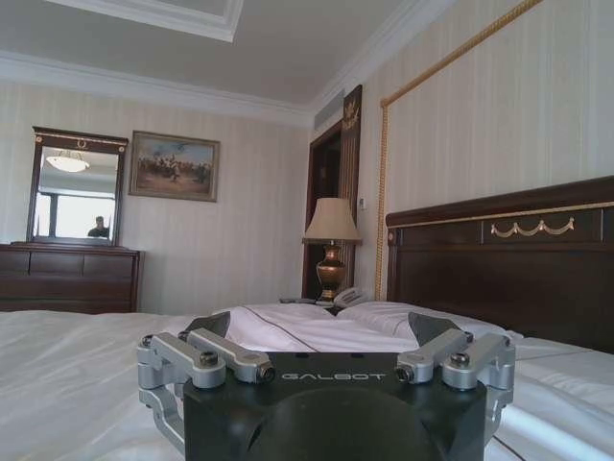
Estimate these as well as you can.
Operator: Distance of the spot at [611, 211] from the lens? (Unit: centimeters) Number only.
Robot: 111.8
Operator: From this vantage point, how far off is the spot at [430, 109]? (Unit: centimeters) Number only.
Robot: 206.9
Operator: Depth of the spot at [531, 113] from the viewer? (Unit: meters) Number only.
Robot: 1.450
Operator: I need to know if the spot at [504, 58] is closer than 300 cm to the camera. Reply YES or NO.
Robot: YES
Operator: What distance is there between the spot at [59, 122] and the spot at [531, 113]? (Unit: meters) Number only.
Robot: 3.570
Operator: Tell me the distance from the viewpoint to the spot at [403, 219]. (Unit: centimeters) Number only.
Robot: 211.7
